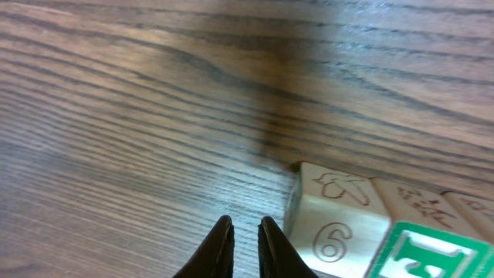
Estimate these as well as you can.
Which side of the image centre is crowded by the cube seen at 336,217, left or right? right
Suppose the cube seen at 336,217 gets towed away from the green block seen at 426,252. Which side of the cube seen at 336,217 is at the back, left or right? right
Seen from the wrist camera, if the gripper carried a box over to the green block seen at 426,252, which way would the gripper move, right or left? right
